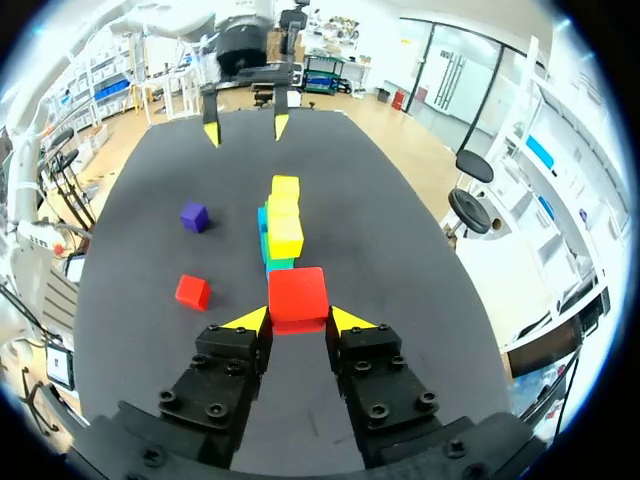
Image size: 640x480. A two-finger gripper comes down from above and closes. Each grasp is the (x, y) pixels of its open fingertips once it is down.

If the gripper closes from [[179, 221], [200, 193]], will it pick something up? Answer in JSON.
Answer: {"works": false, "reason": "slips"}

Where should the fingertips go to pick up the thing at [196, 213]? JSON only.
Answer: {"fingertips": [[185, 237], [206, 205]]}

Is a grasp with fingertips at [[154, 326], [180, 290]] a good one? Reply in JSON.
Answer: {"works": false, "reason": "finger_hits_object"}

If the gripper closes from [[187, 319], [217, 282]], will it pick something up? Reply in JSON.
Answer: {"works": true}

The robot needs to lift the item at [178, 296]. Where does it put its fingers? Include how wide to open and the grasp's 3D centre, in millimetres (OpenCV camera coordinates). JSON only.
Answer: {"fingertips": [[193, 318], [200, 277]], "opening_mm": 54, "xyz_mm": [-132, 77, 221]}

